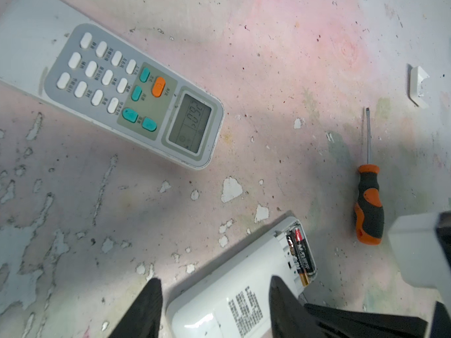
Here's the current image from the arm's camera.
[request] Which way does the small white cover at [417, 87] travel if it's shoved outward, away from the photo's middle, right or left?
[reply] right
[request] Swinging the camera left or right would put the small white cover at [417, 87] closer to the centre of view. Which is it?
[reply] right
